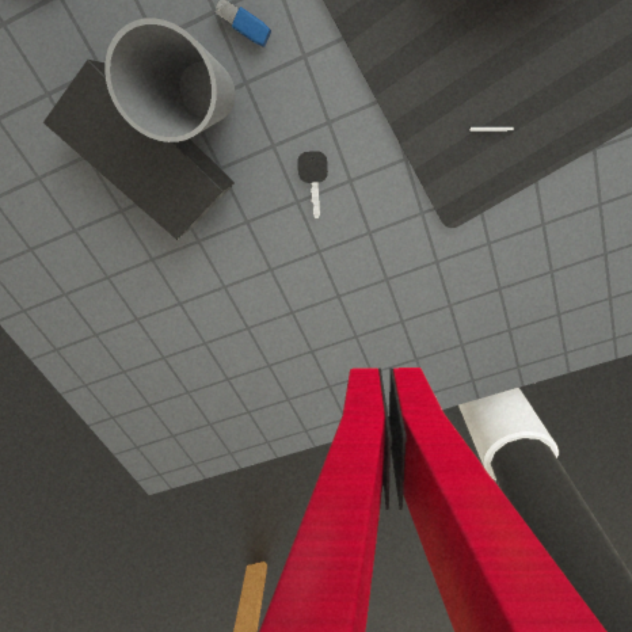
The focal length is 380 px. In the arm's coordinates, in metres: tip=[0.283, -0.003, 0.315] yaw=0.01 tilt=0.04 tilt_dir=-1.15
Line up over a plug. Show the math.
Plug: pixel (244, 22)
Where the gripper would land: (352, 201)
Gap right in the picture ≈ -0.081 m
Gap up in the picture ≈ 0.142 m
Picture right, in the arm's axes = (cos(yaw), sin(yaw)) = (cos(0.01), sin(0.01)) = (1.000, 0.010)
Picture up, in the arm's axes = (-sin(yaw), cos(yaw)) = (-0.010, 1.000)
Move = gap right · picture right + gap up · picture up = -0.081 · (1.000, 0.010) + 0.142 · (-0.010, 1.000) = (-0.082, 0.141) m
Goal = tip + move = (0.283, -0.003) + (-0.082, 0.141) = (0.201, 0.138) m
Length of the move = √((-0.082)² + 0.141²) = 0.163 m
Lined up already (within 0.02 m)? 0.163 ≥ 0.02, so no
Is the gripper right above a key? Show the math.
Key: pixel (313, 174)
Where the gripper would land: (352, 201)
Gap right in the picture ≈ -0.035 m
Gap up in the picture ≈ 0.027 m
Picture right, in the arm's axes = (cos(yaw), sin(yaw)) = (cos(0.01), sin(0.01)) = (1.000, 0.010)
Picture up, in the arm's axes = (-sin(yaw), cos(yaw)) = (-0.010, 1.000)
Move = gap right · picture right + gap up · picture up = -0.035 · (1.000, 0.010) + 0.027 · (-0.010, 1.000) = (-0.035, 0.027) m
Goal = tip + move = (0.283, -0.003) + (-0.035, 0.027) = (0.248, 0.024) m
Length of the move = √((-0.035)² + 0.027²) = 0.044 m
Lined up (within 0.02 m)? 0.044 ≥ 0.02, so no
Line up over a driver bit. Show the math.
Driver bit: pixel (491, 128)
Where the gripper would land: (352, 201)
Gap right in the picture ≈ 0.119 m
Gap up in the picture ≈ 0.061 m
Picture right, in the arm's axes = (cos(yaw), sin(yaw)) = (cos(0.01), sin(0.01)) = (1.000, 0.010)
Picture up, in the arm's axes = (-sin(yaw), cos(yaw)) = (-0.010, 1.000)
Move = gap right · picture right + gap up · picture up = 0.119 · (1.000, 0.010) + 0.061 · (-0.010, 1.000) = (0.118, 0.062) m
Goal = tip + move = (0.283, -0.003) + (0.118, 0.062) = (0.401, 0.059) m
Length of the move = √(0.118² + 0.062²) = 0.133 m
Lined up already (within 0.02 m)? 0.133 ≥ 0.02, so no
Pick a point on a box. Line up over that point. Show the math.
Box: pixel (137, 158)
Where the gripper would land: (352, 201)
Gap right in the picture ≈ -0.173 m
Gap up in the picture ≈ 0.049 m
Picture right, in the arm's axes = (cos(yaw), sin(yaw)) = (cos(0.01), sin(0.01)) = (1.000, 0.010)
Picture up, in the arm's axes = (-sin(yaw), cos(yaw)) = (-0.010, 1.000)
Move = gap right · picture right + gap up · picture up = -0.173 · (1.000, 0.010) + 0.049 · (-0.010, 1.000) = (-0.173, 0.047) m
Goal = tip + move = (0.283, -0.003) + (-0.173, 0.047) = (0.110, 0.044) m
Length of the move = √((-0.173)² + 0.047²) = 0.179 m
Lined up already (within 0.02 m)? 0.179 ≥ 0.02, so no
